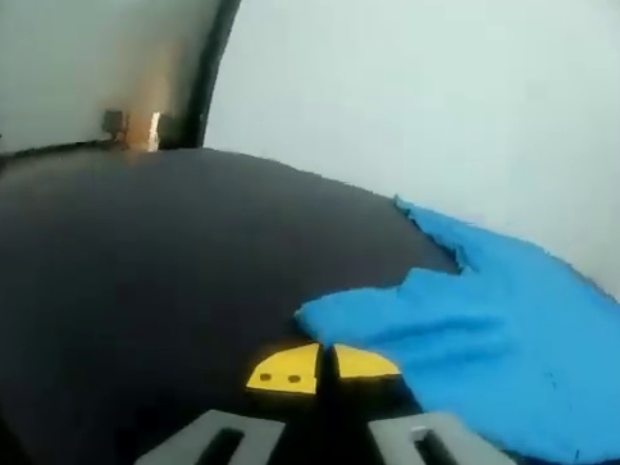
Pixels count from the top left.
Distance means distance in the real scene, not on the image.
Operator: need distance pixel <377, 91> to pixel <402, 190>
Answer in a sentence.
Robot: Pixel <377, 91> and pixel <402, 190> are 26.1 centimeters apart.
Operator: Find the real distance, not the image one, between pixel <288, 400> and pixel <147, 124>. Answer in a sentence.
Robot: Pixel <288, 400> and pixel <147, 124> are 68.4 centimeters apart.
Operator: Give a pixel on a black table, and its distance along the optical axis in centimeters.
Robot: <117, 264>, 13.5 centimeters
